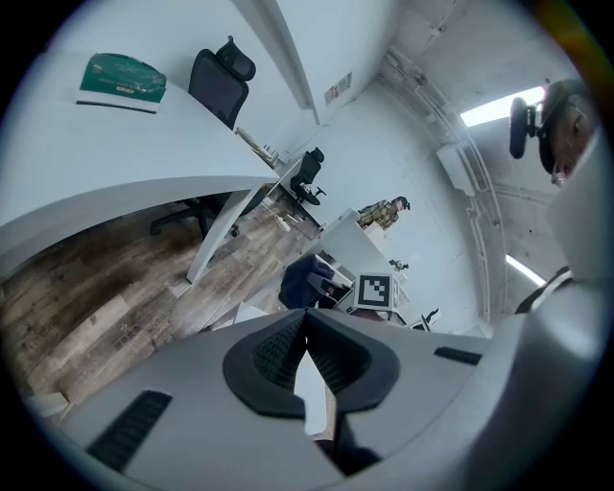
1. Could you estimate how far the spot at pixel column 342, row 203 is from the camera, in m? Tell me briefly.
I'd say 2.75 meters.
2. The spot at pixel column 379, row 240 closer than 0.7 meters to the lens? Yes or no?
No
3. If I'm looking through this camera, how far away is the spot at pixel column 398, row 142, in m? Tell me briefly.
Approximately 2.13 meters.
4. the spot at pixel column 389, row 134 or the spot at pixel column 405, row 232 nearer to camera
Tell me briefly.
Closer: the spot at pixel column 389, row 134
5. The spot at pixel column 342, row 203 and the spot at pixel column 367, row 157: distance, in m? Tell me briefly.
~1.02 meters
